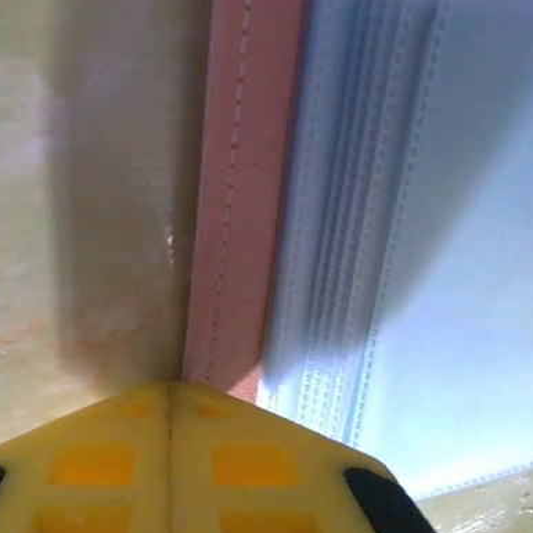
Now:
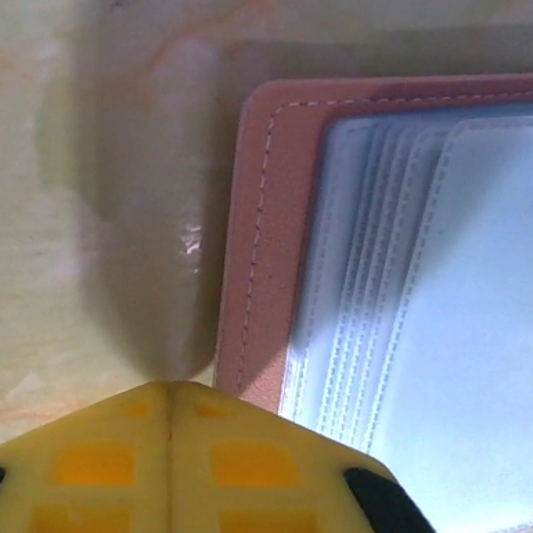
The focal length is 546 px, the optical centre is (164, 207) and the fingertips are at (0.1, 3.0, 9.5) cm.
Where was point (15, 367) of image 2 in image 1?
out of view
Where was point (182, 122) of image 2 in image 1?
out of view
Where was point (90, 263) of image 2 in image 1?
[49, 151]
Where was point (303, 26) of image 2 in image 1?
out of view
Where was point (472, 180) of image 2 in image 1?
[470, 48]
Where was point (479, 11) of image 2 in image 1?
out of view
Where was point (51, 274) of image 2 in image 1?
[4, 164]
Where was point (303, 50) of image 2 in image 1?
out of view
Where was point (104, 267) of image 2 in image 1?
[65, 157]
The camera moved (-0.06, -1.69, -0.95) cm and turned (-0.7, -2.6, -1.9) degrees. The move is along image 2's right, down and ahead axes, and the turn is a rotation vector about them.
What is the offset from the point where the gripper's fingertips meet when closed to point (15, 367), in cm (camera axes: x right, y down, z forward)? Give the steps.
In image 1: out of view, so can't triangulate
Depth by eye ≈ 8.4 cm
Right of the camera = (x − centre x) × depth ÷ focal length = (15 − 164) × 8.4 ÷ 546 = -2.3 cm
Down from the camera = (y − centre y) × depth ÷ focal length = (367 − 207) × 8.4 ÷ 546 = 2.5 cm
From the fingertips = (right, down, depth) − fingertips = (-2.3, 2.5, 8.4) − (0.1, 3.0, 9.5) = (-2.4, -0.5, -1.1) cm
Is that point where the fingertips would close? maybe
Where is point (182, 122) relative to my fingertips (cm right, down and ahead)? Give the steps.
In image 1: out of view, so can't triangulate
Depth by eye ≈ 7.7 cm
Right of the camera = (x − centre x) × depth ÷ focal length = (182 − 164) × 7.7 ÷ 546 = 0.3 cm
Down from the camera = (y − centre y) × depth ÷ focal length = (122 − 207) × 7.7 ÷ 546 = -1.2 cm
From the fingertips = (right, down, depth) − fingertips = (0.3, -1.2, 7.7) − (0.1, 3.0, 9.5) = (0.2, -4.2, -1.8) cm
Is that point where the fingertips would close? no
